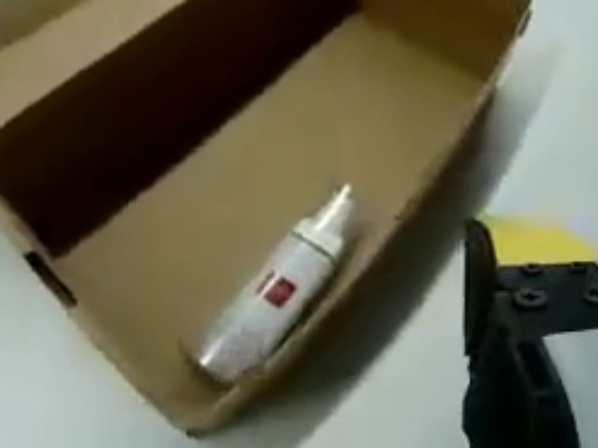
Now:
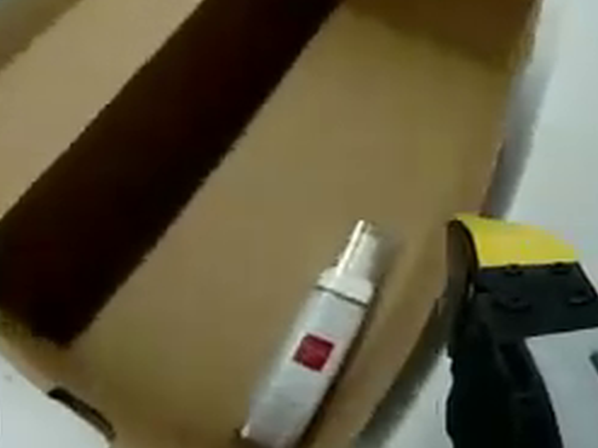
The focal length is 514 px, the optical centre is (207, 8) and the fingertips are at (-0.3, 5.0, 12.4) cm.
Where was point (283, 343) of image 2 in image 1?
[252, 278]
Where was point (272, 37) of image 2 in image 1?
[289, 27]
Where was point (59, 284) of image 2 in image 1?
[61, 197]
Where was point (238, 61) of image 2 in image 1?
[256, 39]
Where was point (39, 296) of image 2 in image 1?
[41, 202]
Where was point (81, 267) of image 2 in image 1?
[84, 187]
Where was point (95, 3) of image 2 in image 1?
out of view
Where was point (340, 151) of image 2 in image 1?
[335, 128]
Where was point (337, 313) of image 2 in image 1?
[310, 261]
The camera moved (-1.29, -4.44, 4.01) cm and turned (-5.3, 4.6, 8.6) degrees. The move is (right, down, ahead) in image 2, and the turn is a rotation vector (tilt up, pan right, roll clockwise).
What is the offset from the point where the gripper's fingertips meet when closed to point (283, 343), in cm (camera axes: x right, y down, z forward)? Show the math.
Match in image 1: (252, 278)
Lens distortion: too large to triangulate
Estimated depth ≈ 19.1 cm
Right of the camera ≈ 3.4 cm
Down from the camera ≈ 14.9 cm
From the fingertips = (right, down, depth) - fingertips = (3.4, 14.9, 19.1) - (-0.3, 5.0, 12.4) = (3.7, 9.9, 6.7) cm
Between the fingers? no
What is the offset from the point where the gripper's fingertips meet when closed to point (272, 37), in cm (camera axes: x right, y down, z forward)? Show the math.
Match in image 1: (289, 27)
Lens distortion: small
Without the rotation = (289, 27) rotated by (5.3, -4.6, -8.6) degrees = (246, -30)
Shift in y = -30 - 37 = -67 px
Pixels from centre = -30 - 8 = -38 px
Depth = (focal length × move down - pixels from centre × move ahead) / shift = (514 × (-4.44) - (-38) × 4.01) / (-67) = (-2282.16 - (-152.38)) / (-67) = -2129.78 / (-67) = 31.8 cm
Right of the camera = (x - centre x) × depth / focal length = (272 - 207) × 31.8 / 514 = 4.0 cm
Down from the camera = (y - centre y) × depth / focal length = (37 - 8) × 31.8 / 514 = 1.8 cm
From the fingertips = (right, down, depth) - fingertips = (4.0, 1.8, 31.8) - (-0.3, 5.0, 12.4) = (4.3, -3.2, 19.4) cm
Between the fingers? no
